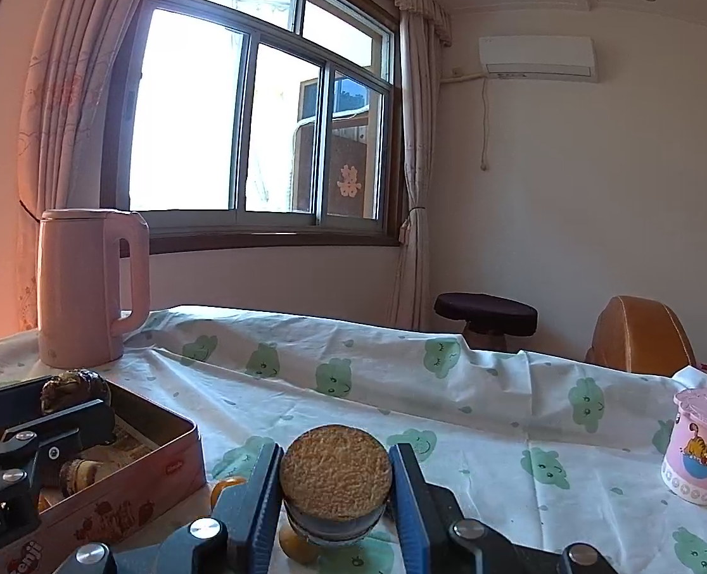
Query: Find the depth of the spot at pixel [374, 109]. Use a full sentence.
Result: The spot at pixel [374, 109] appears at a camera distance of 233 centimetres.
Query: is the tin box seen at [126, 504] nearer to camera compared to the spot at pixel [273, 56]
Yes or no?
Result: Yes
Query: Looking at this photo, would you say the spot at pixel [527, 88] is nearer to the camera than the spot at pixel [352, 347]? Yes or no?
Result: No
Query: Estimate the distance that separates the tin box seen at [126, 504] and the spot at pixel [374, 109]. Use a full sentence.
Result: Between the tin box seen at [126, 504] and the spot at pixel [374, 109], the distance is 252 centimetres.
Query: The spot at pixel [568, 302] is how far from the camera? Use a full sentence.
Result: The image puts the spot at pixel [568, 302] at a depth of 215 centimetres.
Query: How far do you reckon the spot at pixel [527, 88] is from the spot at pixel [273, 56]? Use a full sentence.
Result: The estimated distance from the spot at pixel [273, 56] to the spot at pixel [527, 88] is 163 centimetres.
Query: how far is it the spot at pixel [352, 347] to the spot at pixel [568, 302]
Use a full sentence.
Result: Taking depth into account, the spot at pixel [352, 347] and the spot at pixel [568, 302] are 216 centimetres apart.
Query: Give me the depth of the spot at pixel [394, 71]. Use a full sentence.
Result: The z-distance from the camera to the spot at pixel [394, 71] is 230 centimetres.
